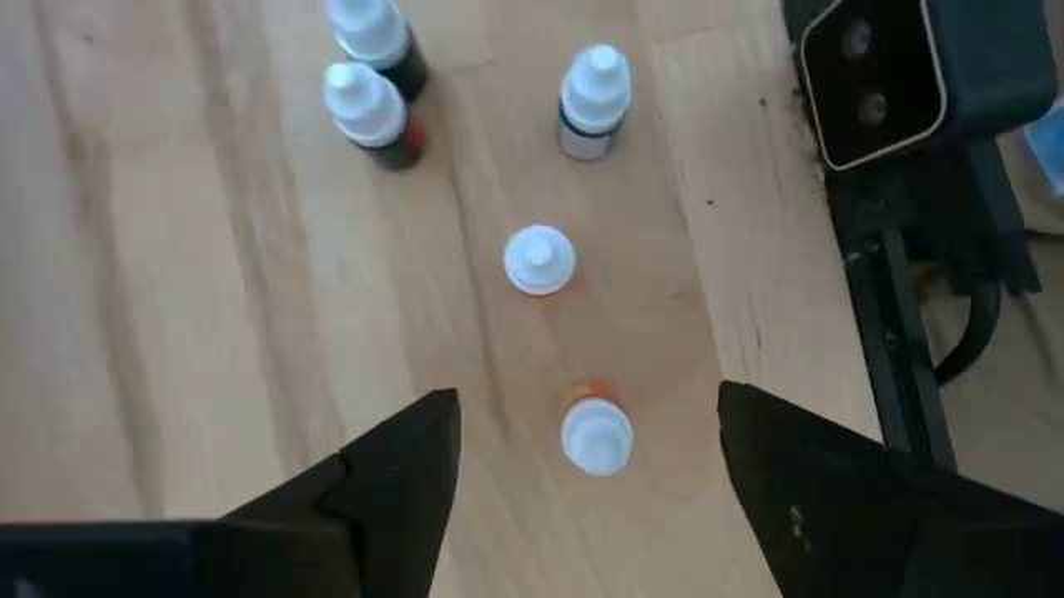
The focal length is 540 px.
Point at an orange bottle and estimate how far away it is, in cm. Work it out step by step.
Location: (592, 429)
Edges: (562, 429), (632, 429)
Size in the image = 632 - 562 = 70 px
Actual size ≈ 1.7 cm
Depth = focal length * actual size / size in the image = 540 * 1.7 / 70 = 13.1 cm
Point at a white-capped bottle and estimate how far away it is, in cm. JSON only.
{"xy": [537, 261], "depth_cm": 12.2}
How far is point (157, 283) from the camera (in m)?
0.169
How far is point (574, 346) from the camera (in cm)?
16.6
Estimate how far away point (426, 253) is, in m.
0.167
